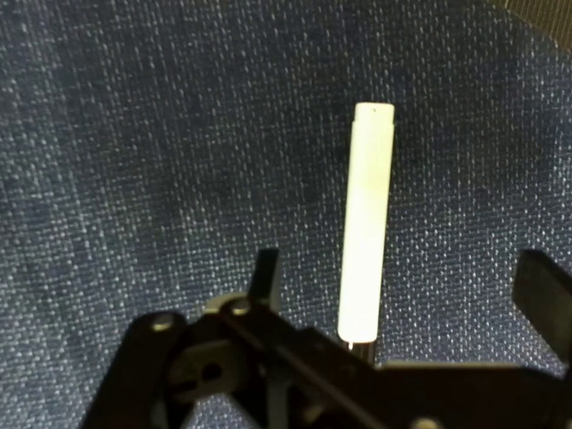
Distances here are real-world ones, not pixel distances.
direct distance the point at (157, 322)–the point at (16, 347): 13cm
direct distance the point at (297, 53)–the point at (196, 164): 6cm
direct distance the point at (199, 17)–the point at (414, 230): 12cm
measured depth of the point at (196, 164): 18cm
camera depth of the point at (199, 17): 17cm
